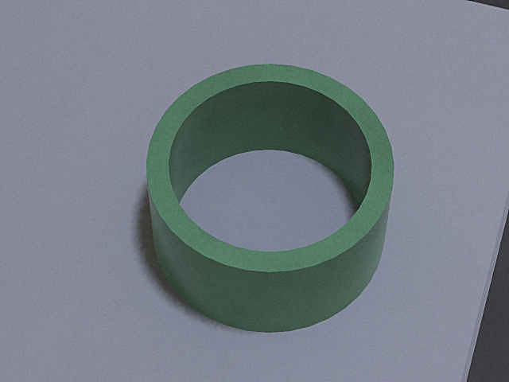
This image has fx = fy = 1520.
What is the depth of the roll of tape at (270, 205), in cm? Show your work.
True size ≈ 10.4 cm
Edges: (270, 64), (270, 332)
Size in pixels = 332 − 64 = 268 px
Depth = focal length × true size / size in pixels = 1520 × 10.4 / 268 = 59.0 cm
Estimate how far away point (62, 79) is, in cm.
64.7
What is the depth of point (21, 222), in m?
0.609
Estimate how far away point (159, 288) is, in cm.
59.3
